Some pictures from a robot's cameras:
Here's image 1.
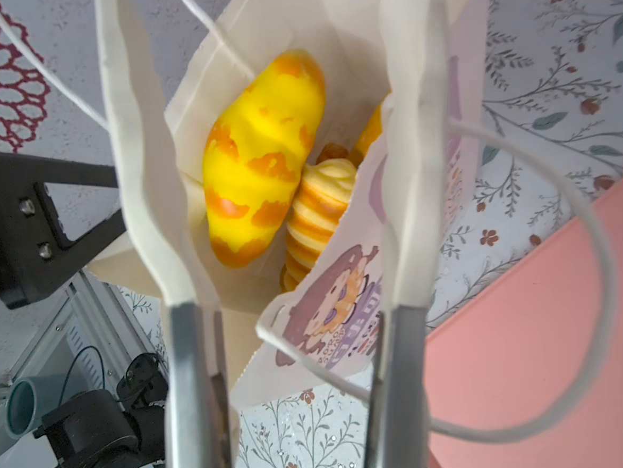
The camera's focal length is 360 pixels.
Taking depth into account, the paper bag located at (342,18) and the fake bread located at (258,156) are 0.094 meters apart.
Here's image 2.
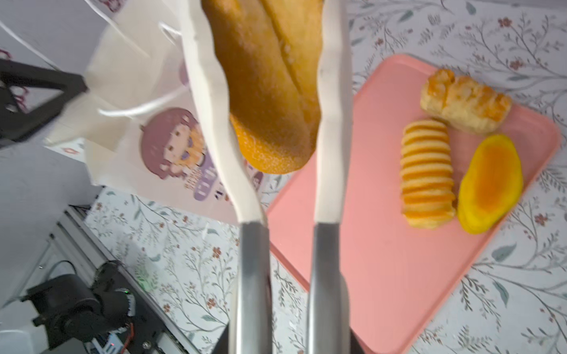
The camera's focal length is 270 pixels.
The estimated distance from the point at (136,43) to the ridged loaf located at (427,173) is 0.398 meters.
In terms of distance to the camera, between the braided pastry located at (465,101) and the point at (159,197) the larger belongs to the braided pastry located at (465,101).
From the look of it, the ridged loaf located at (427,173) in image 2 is 0.352 meters from the camera.
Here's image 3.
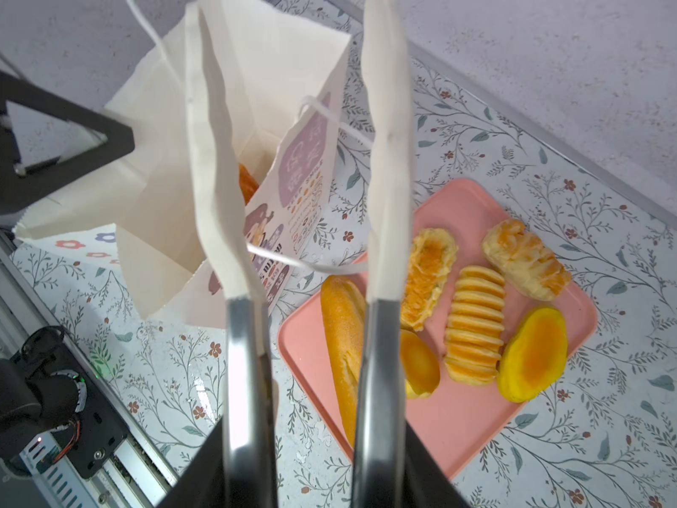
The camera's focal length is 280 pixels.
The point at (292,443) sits 0.375 meters from the camera.
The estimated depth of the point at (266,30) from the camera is 0.206 meters.
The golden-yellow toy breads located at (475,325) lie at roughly 0.379 meters from the camera.
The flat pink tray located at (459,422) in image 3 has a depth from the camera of 0.390 meters.
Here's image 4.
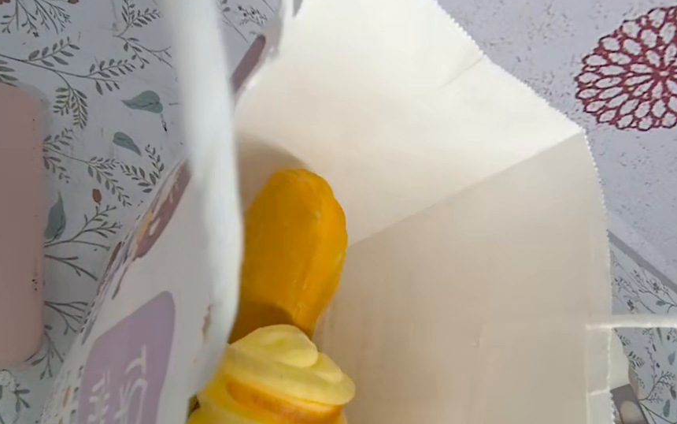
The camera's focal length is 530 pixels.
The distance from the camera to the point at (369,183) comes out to 0.240 meters.
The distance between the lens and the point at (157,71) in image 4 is 0.430 meters.
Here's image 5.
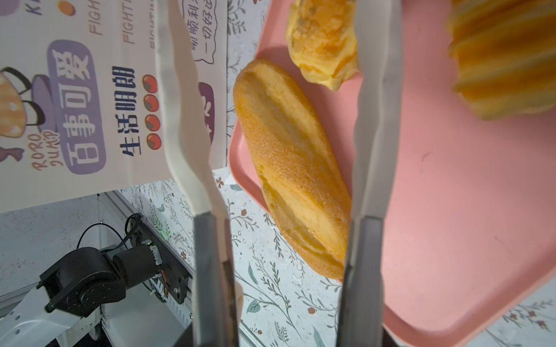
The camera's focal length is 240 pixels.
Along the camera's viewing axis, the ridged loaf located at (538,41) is 0.104 meters out.
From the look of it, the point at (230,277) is 0.068 meters from the camera.
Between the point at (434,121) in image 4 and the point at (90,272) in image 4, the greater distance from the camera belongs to the point at (90,272) in image 4.
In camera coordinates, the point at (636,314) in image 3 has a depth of 0.438 meters.
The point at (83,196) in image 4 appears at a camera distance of 0.359 meters.
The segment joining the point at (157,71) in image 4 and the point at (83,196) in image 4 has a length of 0.123 meters.
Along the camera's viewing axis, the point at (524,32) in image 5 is 0.107 meters out.
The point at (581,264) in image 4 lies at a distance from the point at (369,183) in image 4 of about 0.091 meters.
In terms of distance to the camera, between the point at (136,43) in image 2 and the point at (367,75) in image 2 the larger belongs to the point at (367,75) in image 2.
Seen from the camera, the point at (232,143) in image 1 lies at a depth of 0.208 meters.
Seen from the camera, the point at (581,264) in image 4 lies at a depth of 0.195 meters.
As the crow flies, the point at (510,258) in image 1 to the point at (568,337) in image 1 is 0.079 meters.
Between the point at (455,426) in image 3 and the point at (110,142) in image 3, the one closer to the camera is the point at (110,142) in image 3.
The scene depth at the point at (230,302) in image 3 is 0.065 meters.
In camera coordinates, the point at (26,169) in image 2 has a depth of 0.572 meters.
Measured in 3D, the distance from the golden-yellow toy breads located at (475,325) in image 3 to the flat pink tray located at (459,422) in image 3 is 0.122 meters.
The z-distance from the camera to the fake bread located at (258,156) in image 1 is 0.208 meters.
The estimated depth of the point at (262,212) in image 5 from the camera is 0.288 meters.
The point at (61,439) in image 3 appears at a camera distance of 0.350 meters.
